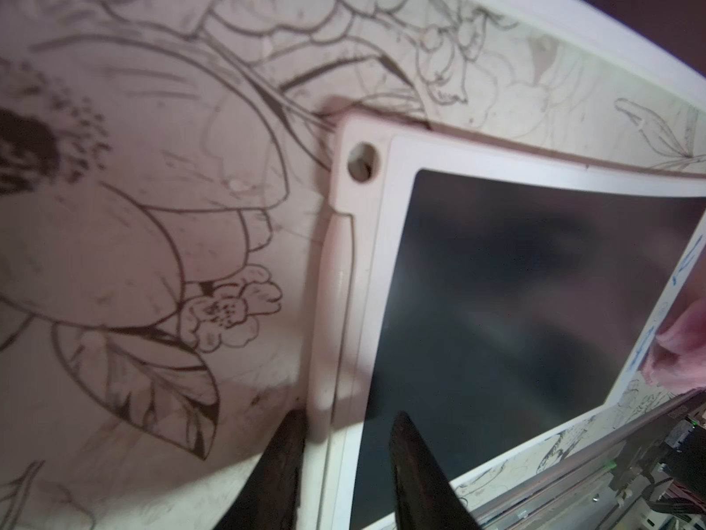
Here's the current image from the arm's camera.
How far off is point (213, 478) from whoever took this picture, in meters? Answer in a sentence. The distance from the camera to point (213, 478) is 0.090 metres.
How far off is point (463, 250) from whoever took this picture, in meters? Answer in a sentence. The distance from the camera to point (463, 250) is 0.095 metres.
How far off is point (671, 275) from whoever took this picture, in meters? Answer in a sentence. The distance from the camera to point (671, 275) is 0.184 metres.
